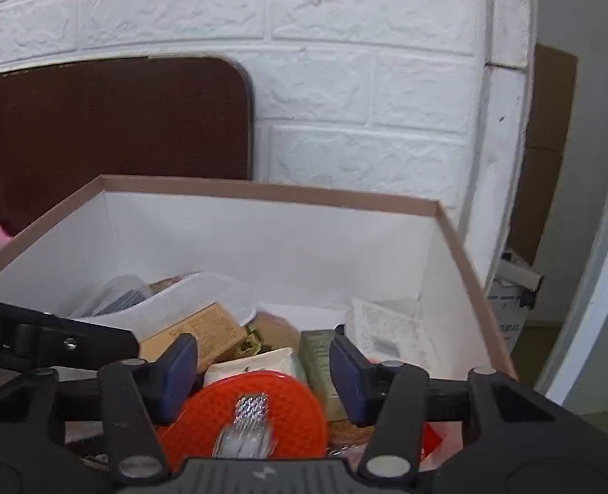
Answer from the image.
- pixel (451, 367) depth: 24.8 centimeters.
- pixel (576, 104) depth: 111.4 centimeters.
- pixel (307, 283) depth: 37.4 centimeters.
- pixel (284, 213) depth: 34.6 centimeters.
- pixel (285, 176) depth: 39.8 centimeters.
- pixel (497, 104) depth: 33.6 centimeters.
